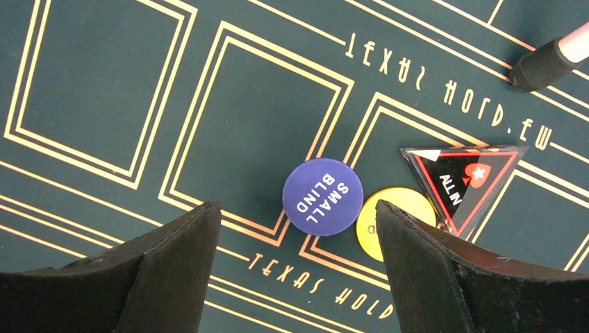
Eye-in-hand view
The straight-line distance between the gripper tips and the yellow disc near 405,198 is 3 inches.
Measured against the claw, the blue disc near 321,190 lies right.
